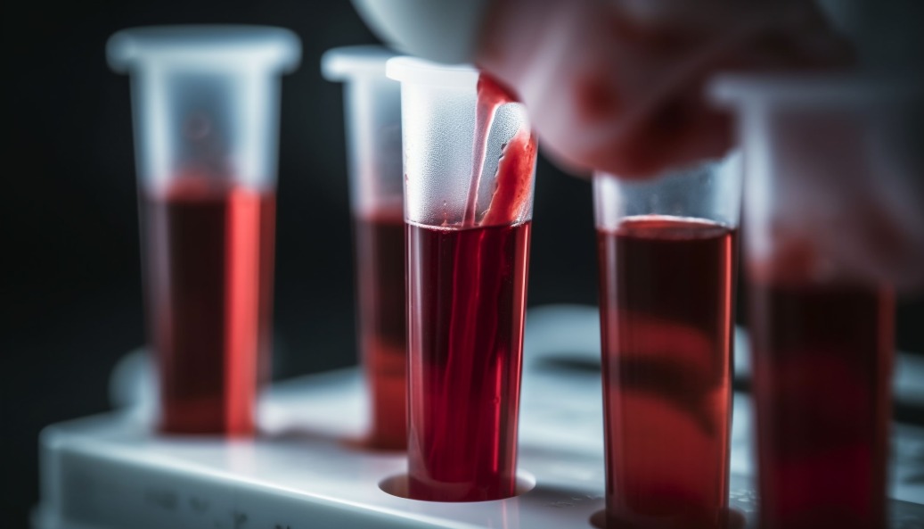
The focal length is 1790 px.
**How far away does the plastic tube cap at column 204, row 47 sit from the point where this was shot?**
22.7 cm

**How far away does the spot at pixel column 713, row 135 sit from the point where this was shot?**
16.7 cm

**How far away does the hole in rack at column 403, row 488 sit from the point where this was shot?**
20.1 cm

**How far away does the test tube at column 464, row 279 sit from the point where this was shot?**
18.7 cm

